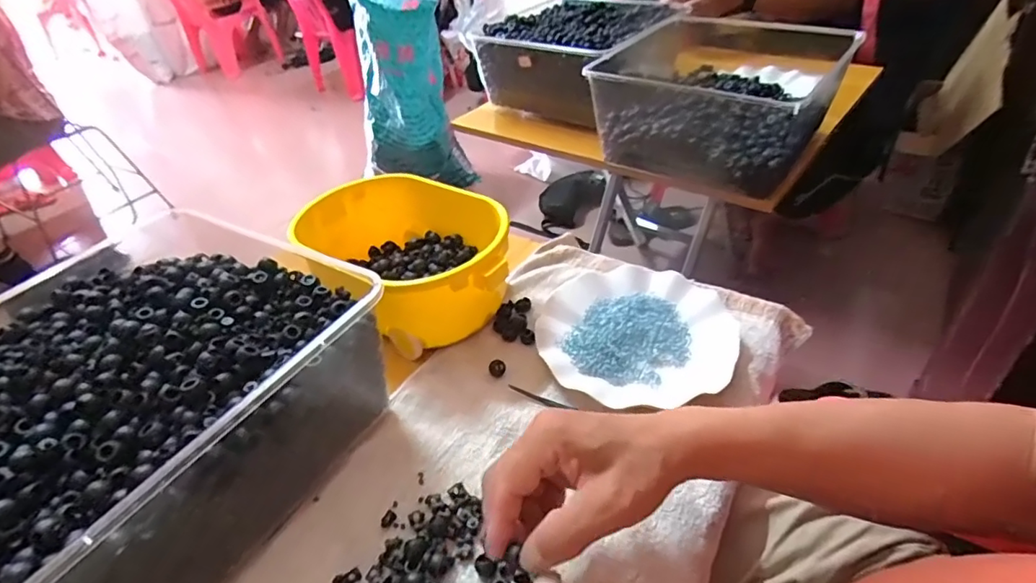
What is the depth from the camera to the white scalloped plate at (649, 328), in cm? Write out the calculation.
Opposite edges: (534, 333), (739, 333)
Real span across the view ≈ 20.0 cm
Span in pixels = 739 - 534 = 205 px
Focal length ≈ 550 px
Depth = focal length × real span / span in pixels = 550 × 20.0 / 205 = 53.7 cm
